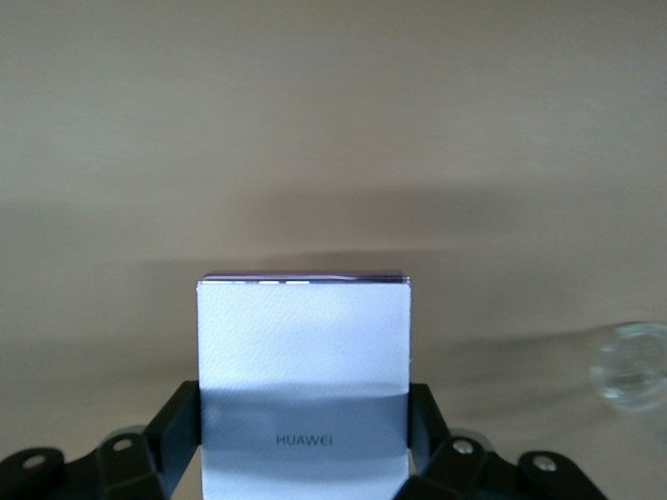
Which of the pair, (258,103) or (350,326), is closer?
(350,326)

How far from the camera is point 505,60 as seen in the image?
22.0 cm

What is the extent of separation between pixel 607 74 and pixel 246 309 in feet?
0.782

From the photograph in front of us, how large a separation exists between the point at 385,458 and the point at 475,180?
15.9cm

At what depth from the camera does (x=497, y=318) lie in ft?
0.817

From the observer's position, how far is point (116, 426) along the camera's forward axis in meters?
0.238

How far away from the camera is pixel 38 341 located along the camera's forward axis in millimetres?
224

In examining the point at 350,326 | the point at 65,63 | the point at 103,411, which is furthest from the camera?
the point at 103,411

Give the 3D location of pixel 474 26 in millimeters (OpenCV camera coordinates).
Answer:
(75, -121, 215)

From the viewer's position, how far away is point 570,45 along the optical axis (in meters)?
0.222

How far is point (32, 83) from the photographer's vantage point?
0.199m

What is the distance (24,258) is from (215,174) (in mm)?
112

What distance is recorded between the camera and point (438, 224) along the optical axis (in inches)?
9.21

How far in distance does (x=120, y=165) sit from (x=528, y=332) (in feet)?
0.846

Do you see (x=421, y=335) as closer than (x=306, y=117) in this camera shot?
No

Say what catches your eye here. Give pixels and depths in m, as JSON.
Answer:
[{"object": "phone", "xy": [303, 354], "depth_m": 0.137}]

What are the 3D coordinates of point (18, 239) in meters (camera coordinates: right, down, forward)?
(-0.169, -0.007, 0.212)

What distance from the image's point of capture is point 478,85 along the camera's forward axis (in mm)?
221
